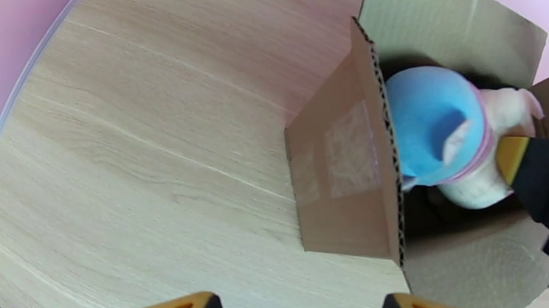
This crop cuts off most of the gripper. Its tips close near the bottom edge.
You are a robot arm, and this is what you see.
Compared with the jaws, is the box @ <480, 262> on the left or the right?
right
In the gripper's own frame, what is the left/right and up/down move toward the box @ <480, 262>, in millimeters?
right by 124 millimeters, then down by 63 millimeters
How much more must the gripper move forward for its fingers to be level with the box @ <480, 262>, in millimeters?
~63 millimeters
